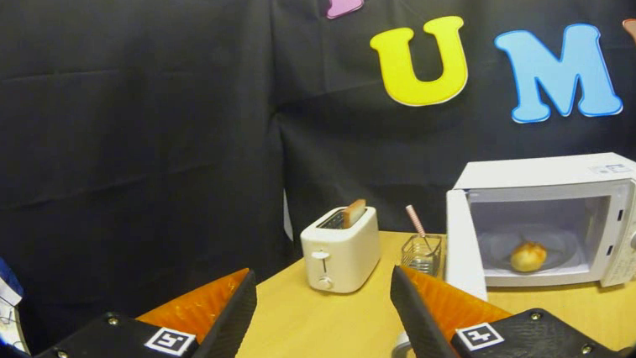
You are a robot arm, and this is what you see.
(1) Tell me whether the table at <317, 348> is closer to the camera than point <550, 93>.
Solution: yes
